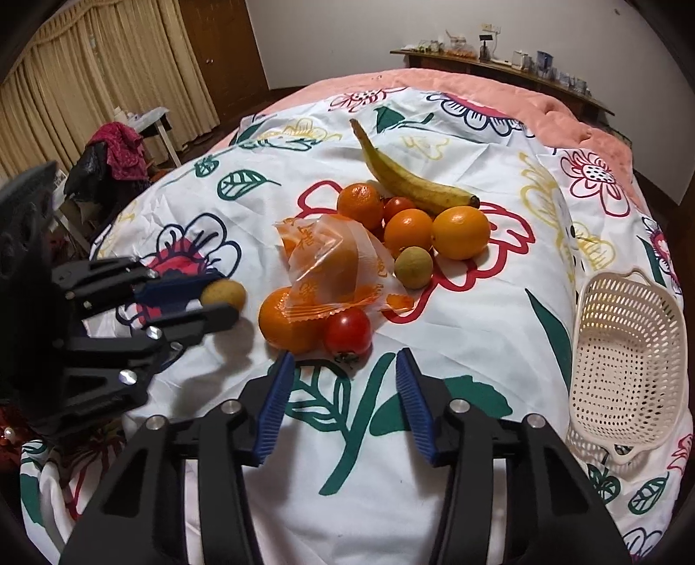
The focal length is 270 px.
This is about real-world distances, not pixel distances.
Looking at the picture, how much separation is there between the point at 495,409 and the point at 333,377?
88mm

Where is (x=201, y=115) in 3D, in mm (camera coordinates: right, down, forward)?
(-1759, -2100, 2437)

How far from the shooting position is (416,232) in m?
0.182

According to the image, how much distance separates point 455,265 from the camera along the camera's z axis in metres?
0.176

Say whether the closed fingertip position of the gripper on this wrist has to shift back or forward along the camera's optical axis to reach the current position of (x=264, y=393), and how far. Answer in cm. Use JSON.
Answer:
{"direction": "back", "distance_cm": 4.3}

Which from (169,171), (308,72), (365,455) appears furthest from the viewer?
(308,72)

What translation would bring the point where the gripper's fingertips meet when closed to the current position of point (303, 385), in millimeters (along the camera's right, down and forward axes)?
(-25, 20, 14)

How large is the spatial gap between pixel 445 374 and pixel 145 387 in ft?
0.472

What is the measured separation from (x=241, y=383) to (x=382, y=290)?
0.101m

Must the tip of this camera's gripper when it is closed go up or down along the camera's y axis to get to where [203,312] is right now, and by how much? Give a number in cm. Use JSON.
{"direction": "up", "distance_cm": 2.3}

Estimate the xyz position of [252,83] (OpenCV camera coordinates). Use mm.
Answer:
(-1300, -2864, 2787)

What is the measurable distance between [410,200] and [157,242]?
0.248 metres

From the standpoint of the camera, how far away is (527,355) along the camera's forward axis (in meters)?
0.117

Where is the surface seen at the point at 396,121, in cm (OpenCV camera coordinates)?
(9.6, -30.9, 42.3)

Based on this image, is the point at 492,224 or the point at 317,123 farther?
the point at 317,123

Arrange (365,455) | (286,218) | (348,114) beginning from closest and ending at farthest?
(365,455) → (286,218) → (348,114)

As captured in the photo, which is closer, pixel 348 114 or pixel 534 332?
pixel 534 332

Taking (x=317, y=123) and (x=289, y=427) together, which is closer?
(x=289, y=427)

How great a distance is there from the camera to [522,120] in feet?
1.614

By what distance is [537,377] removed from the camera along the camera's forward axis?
10.8cm

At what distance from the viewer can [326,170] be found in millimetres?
260

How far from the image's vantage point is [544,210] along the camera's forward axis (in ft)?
0.635

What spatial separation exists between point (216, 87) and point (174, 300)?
3.737 metres

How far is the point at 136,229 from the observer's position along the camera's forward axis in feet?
0.749

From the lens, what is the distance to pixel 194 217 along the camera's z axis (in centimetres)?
22.1

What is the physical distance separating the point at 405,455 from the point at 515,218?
19.6 centimetres

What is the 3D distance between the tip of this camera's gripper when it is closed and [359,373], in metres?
0.018
